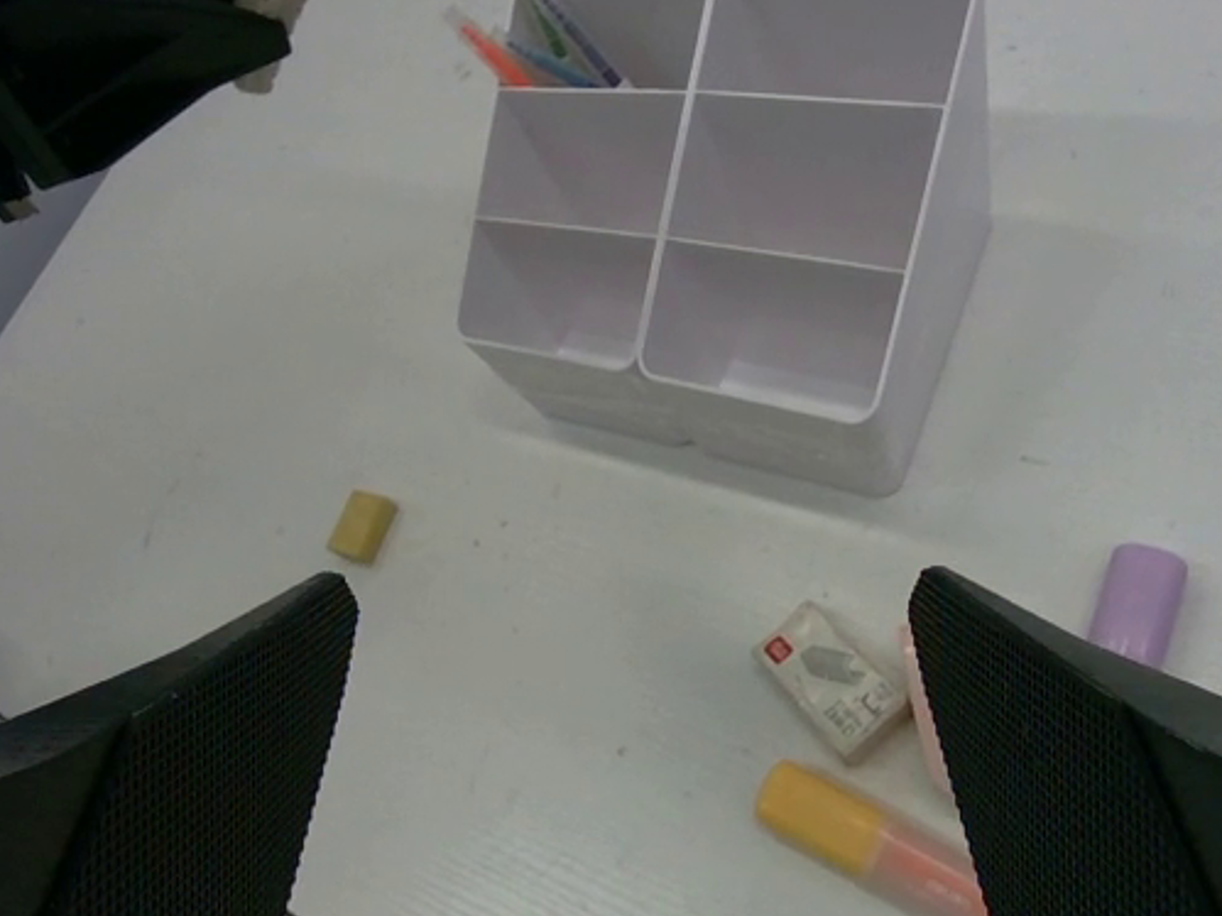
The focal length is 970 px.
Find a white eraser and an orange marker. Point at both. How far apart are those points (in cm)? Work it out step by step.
White eraser: pixel (833, 684), depth ≈ 34.2 cm
Orange marker: pixel (811, 811), depth ≈ 32.5 cm
Gap in the image plane ≈ 4.1 cm
Depth gap = 34.2 - 32.5 = 1.7 cm
Straight-line distance = √(gap in the image plane² + depth gap²) = √(4.1² + 1.7²) = 4.4 cm
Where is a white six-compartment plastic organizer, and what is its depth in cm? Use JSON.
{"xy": [726, 251], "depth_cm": 34.8}
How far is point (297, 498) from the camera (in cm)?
50.4
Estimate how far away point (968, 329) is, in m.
0.400
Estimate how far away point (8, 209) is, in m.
0.267
